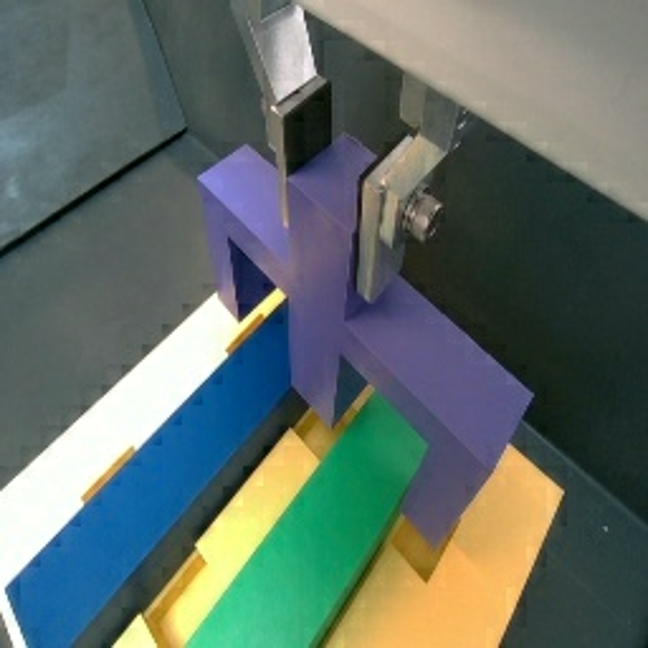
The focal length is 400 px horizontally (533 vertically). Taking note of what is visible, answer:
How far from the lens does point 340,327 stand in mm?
153

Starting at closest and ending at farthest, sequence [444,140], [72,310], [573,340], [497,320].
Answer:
1. [444,140]
2. [573,340]
3. [497,320]
4. [72,310]

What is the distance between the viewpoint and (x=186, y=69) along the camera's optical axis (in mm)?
441

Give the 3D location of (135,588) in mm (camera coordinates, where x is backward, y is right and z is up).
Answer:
(-181, -84, -92)

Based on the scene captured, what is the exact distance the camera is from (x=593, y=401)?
25.6 cm

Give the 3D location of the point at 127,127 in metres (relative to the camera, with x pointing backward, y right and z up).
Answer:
(-0.445, -0.215, 0.167)

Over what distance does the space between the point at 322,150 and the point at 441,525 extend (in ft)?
0.404

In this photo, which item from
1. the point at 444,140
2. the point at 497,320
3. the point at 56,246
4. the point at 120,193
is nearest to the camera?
the point at 444,140

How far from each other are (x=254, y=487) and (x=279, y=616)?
62 mm

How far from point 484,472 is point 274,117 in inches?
4.32

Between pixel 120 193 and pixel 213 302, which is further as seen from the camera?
pixel 120 193

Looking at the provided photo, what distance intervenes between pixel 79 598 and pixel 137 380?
104 millimetres

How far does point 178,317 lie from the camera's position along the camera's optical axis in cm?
34.4

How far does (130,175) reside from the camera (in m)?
0.443

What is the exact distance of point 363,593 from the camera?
19.1 centimetres

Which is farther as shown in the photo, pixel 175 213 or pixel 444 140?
pixel 175 213

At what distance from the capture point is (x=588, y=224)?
0.747 ft

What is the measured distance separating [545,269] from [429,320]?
0.147 meters

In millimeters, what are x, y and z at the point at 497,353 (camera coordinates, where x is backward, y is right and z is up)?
(-293, 134, -17)

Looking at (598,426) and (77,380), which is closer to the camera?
(598,426)

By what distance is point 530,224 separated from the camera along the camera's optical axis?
25.1 centimetres

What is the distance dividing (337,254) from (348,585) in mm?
111

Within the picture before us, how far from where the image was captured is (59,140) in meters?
0.412
